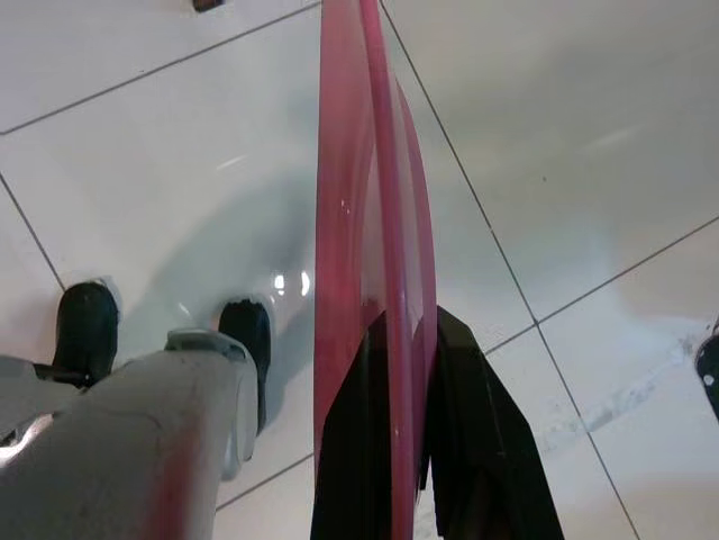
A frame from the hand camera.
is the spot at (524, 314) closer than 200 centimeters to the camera Yes
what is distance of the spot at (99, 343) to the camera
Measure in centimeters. Approx. 59.1 centimeters
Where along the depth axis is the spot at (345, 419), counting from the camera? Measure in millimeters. Approx. 71 millimeters
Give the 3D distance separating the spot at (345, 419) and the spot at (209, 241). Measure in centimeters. Approx. 61.4 centimeters
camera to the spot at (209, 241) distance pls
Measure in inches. Approx. 25.3 inches
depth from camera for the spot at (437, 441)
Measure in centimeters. Approx. 7.5 centimeters
